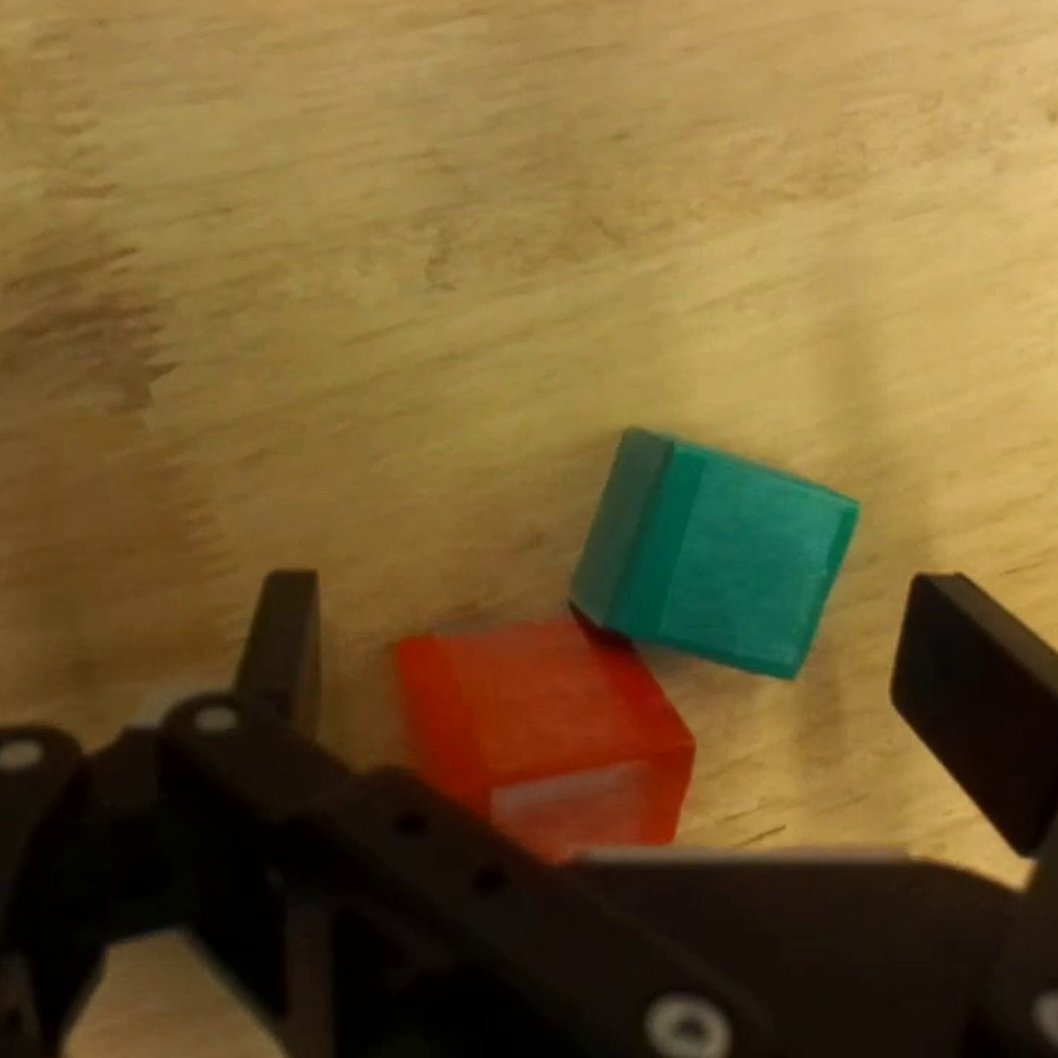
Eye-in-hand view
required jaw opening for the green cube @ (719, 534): 41 mm
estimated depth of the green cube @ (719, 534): 174 mm
